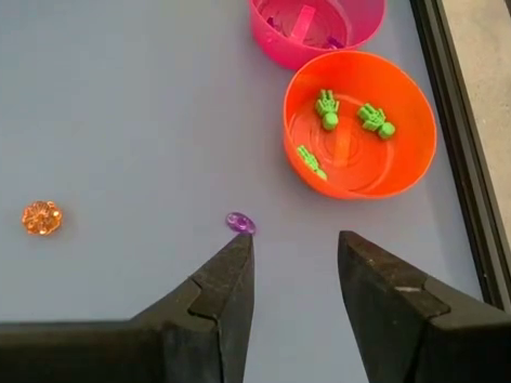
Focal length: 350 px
1. Which side of the image would the orange bowl at column 374, row 167 move toward on its way to the purple trinket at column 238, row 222, the left or the right?
left
2. Is the orange bowl at column 374, row 167 less than 18 cm wide from edge to edge?
yes
3. To get the purple trinket to the pink bowl at column 303, row 28, which way does it have to go in the frame: down or up?
up
4. Is the orange bowl at column 374, row 167 down or up from the pink bowl at column 303, row 28, going by the image?
down
